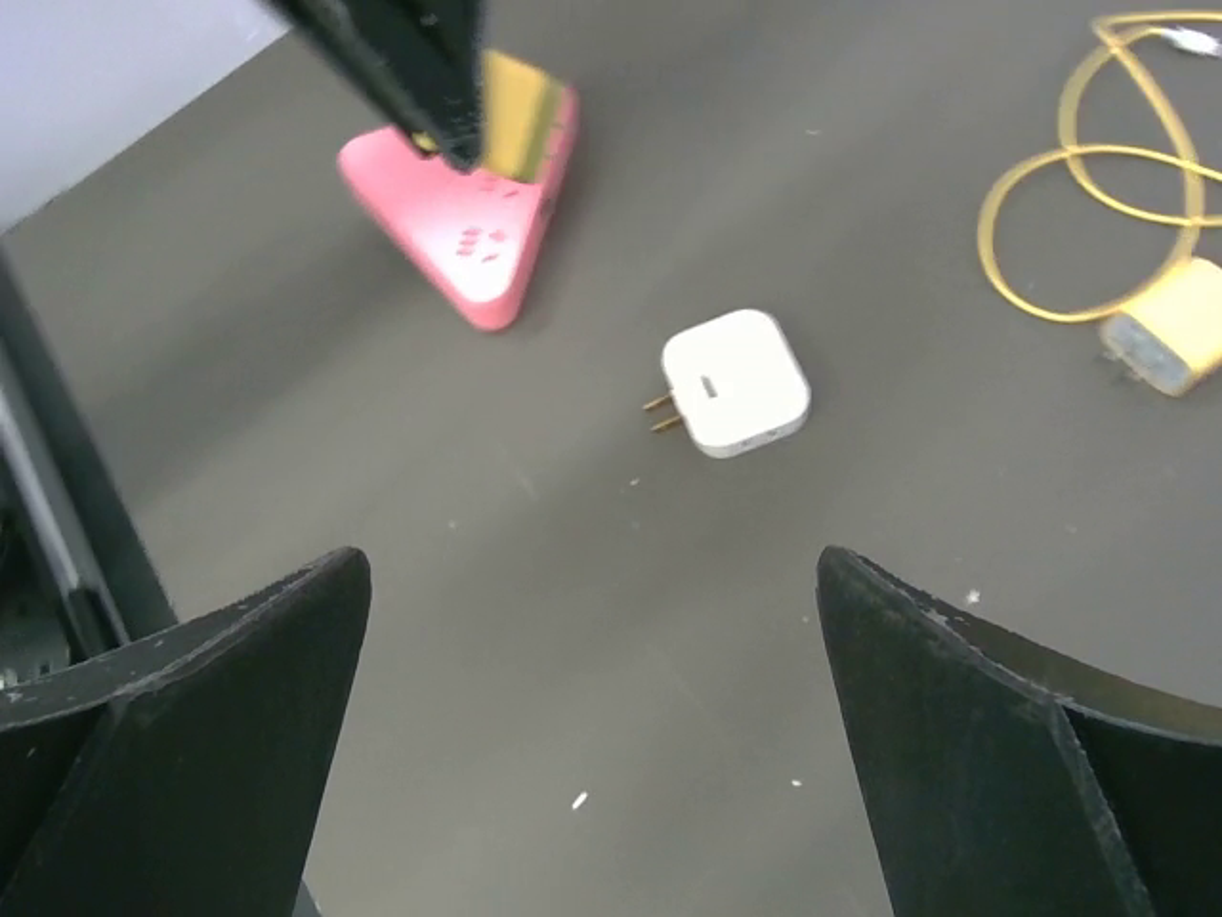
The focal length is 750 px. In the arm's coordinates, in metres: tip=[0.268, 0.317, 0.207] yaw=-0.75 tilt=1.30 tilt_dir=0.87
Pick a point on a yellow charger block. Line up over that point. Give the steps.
Yellow charger block: at (1165, 335)
Going straight down, the gripper lands at: (677, 694)
Gap right in the picture ≈ 0.214 m
Gap up in the picture ≈ 0.134 m
Picture right, in the arm's axes = (cos(yaw), sin(yaw)) = (cos(-0.75), sin(-0.75)) = (0.732, -0.682)
Picture up, in the arm's axes = (-sin(yaw), cos(yaw)) = (0.682, 0.732)
Move = gap right · picture right + gap up · picture up = 0.214 · (0.732, -0.682) + 0.134 · (0.682, 0.732) = (0.248, -0.048) m
New position = tip + move = (0.268, 0.317) + (0.248, -0.048) = (0.516, 0.269) m
Length of the move = √(0.248² + (-0.048)²) = 0.253 m
Lined up before the move (within 0.02 m)? 0.253 ≥ 0.02, so no
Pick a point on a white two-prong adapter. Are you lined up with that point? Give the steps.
White two-prong adapter: at (736, 381)
Going straight down, the gripper lands at: (677, 694)
Gap right in the picture ≈ 0.035 m
Gap up in the picture ≈ 0.138 m
Picture right, in the arm's axes = (cos(yaw), sin(yaw)) = (cos(-0.75), sin(-0.75)) = (0.732, -0.682)
Picture up, in the arm's axes = (-sin(yaw), cos(yaw)) = (0.682, 0.732)
Move = gap right · picture right + gap up · picture up = 0.035 · (0.732, -0.682) + 0.138 · (0.682, 0.732) = (0.120, 0.077) m
New position = tip + move = (0.268, 0.317) + (0.120, 0.077) = (0.388, 0.394) m
Length of the move = √(0.120² + 0.077²) = 0.143 m
Lined up (within 0.02 m)? 0.143 ≥ 0.02, so no
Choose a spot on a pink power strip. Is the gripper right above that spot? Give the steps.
Pink power strip: at (472, 228)
Going straight down, the gripper lands at: (677, 694)
Gap right in the picture ≈ -0.096 m
Gap up in the picture ≈ 0.235 m
Picture right, in the arm's axes = (cos(yaw), sin(yaw)) = (cos(-0.75), sin(-0.75)) = (0.732, -0.682)
Picture up, in the arm's axes = (-sin(yaw), cos(yaw)) = (0.682, 0.732)
Move = gap right · picture right + gap up · picture up = -0.096 · (0.732, -0.682) + 0.235 · (0.682, 0.732) = (0.090, 0.237) m
New position = tip + move = (0.268, 0.317) + (0.090, 0.237) = (0.358, 0.554) m
Length of the move = √(0.090² + 0.237²) = 0.254 m
Lined up (within 0.02 m)? 0.254 ≥ 0.02, so no
